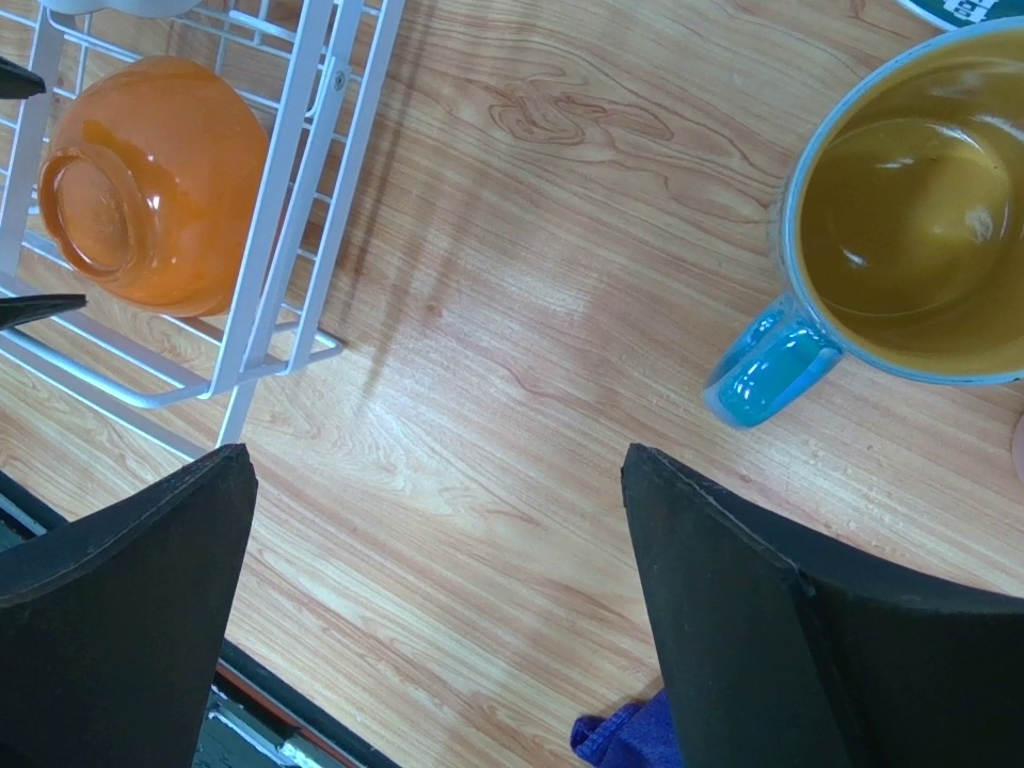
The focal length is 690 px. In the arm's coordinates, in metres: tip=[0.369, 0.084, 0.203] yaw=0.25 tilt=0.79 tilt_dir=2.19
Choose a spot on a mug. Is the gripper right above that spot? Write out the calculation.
Mug: pixel (953, 214)
Going straight down, the gripper lands at: (580, 357)
Error right in the image ~ 0.138 m
Error up in the image ~ 0.060 m
Image right, in the arm's axes = (cos(yaw), sin(yaw)) = (cos(0.25), sin(0.25)) = (0.969, 0.247)
Image up, in the arm's axes = (-sin(yaw), cos(yaw)) = (-0.247, 0.969)
Move = error right * image right + error up * image up = 0.138 * (0.969, 0.247) + 0.060 * (-0.247, 0.969) = (0.119, 0.092) m
New position = tip + move = (0.369, 0.084) + (0.119, 0.092) = (0.488, 0.176) m
Length of the move = sqrt(0.119**2 + 0.092**2) = 0.150 m
Lined up (within 0.02 m)? 0.150 >= 0.02, so no
